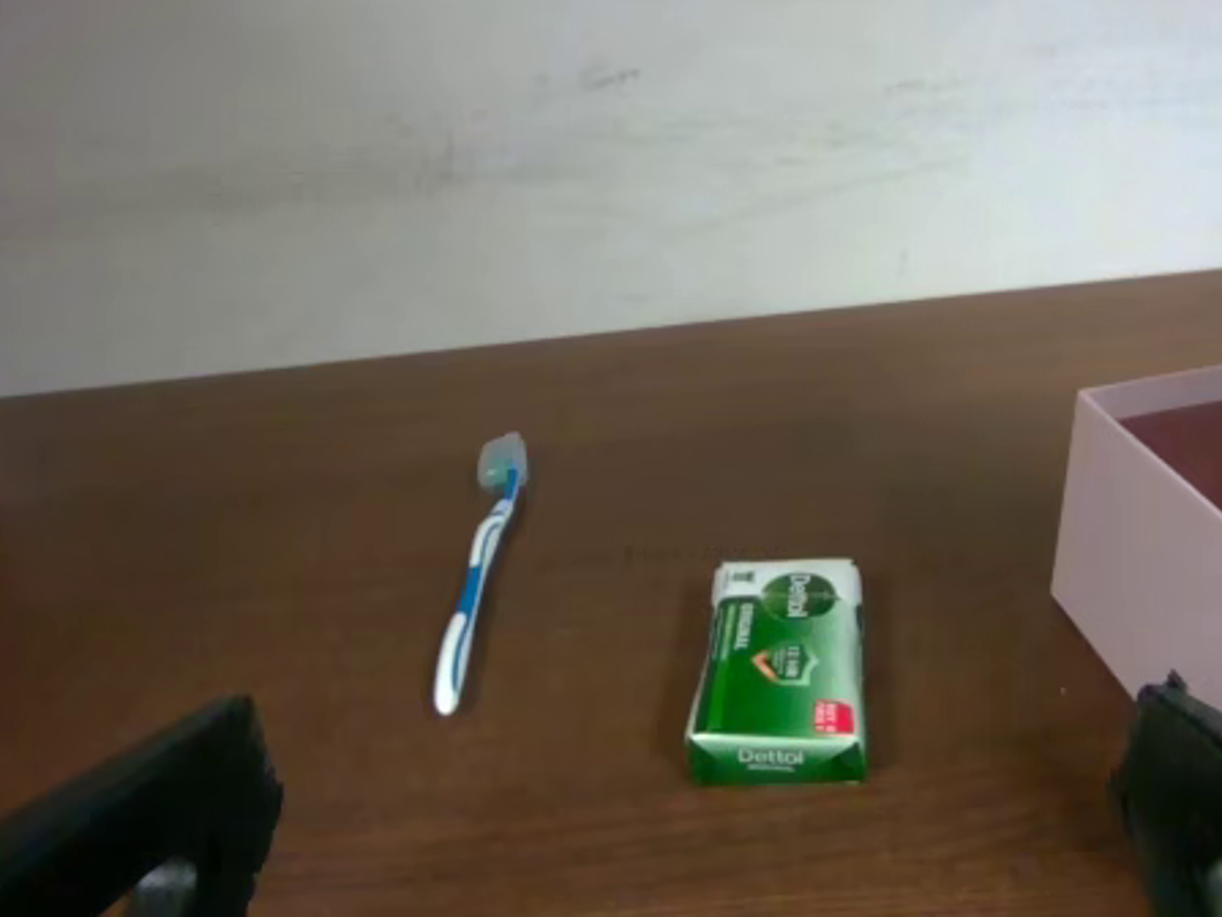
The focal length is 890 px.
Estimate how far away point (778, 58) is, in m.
0.542
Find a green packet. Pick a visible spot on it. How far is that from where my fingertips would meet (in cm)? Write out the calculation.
Where the fingertips would meet: at (695, 742), depth ≈ 9.5 cm
Green packet: at (776, 716), depth ≈ 28.1 cm
Forward = object depth - fingertip depth = 28.1 - 9.5 = 18.6 cm
Right of the fingertips ≈ 2.4 cm
Down from the fingertips ≈ 5.7 cm
Distance = √(forward² + right² + down²) = √(18.6² + 2.4² + 5.7²) = 19.6 cm
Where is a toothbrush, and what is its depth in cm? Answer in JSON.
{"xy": [503, 465], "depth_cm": 46.4}
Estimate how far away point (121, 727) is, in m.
0.340
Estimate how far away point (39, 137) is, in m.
0.553
